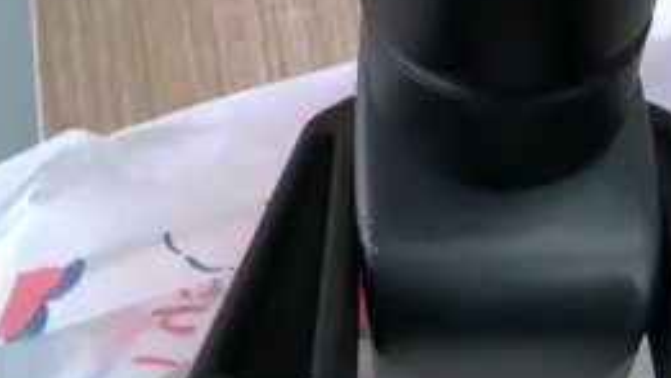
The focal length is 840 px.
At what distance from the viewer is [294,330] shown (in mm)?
92

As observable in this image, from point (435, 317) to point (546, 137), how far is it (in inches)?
1.07

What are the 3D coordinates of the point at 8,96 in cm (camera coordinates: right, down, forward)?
(-39.0, -11.3, 104.8)

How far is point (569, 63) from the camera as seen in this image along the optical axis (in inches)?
3.43

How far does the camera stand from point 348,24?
0.26m

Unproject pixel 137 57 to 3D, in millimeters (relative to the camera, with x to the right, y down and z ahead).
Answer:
(-60, -40, 262)

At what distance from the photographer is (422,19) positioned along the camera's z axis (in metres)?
0.09

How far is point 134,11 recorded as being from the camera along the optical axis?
10.50 inches

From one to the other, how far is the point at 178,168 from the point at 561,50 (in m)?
0.12

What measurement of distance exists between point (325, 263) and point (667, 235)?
44mm

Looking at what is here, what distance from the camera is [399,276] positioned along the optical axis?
0.10m

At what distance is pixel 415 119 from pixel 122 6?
7.51 inches

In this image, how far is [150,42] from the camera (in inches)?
10.36

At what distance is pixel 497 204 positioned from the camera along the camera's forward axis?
0.10 meters

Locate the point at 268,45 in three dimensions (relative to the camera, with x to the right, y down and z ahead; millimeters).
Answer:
(-20, -44, 259)

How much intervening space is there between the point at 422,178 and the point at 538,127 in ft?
0.06

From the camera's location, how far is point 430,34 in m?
0.09
